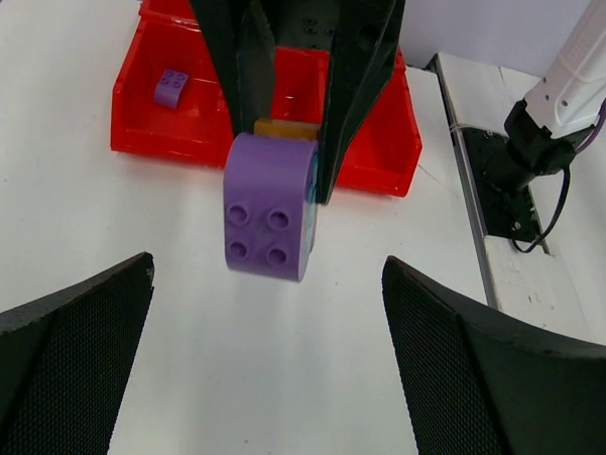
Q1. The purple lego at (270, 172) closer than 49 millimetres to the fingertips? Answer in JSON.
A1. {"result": true}

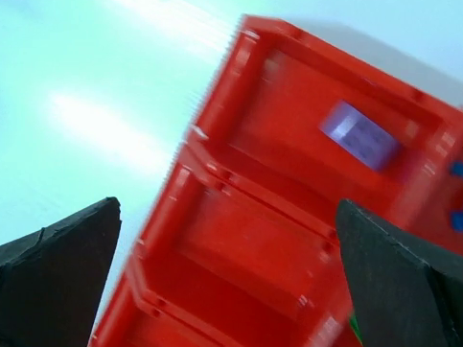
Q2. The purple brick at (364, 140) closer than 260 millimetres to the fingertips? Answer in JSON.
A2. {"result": true}

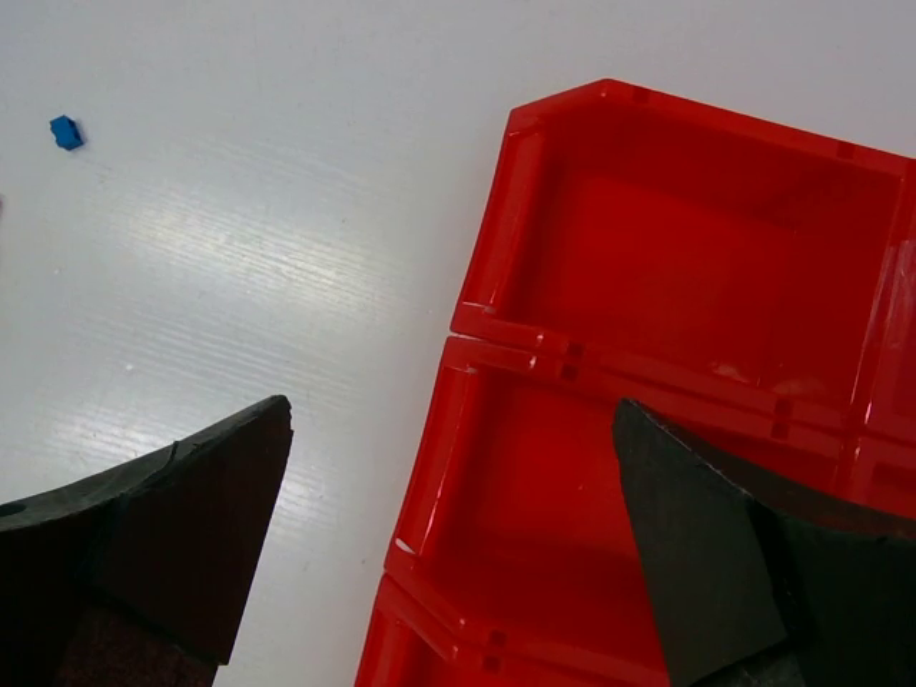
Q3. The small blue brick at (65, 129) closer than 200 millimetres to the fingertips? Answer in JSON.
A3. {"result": false}

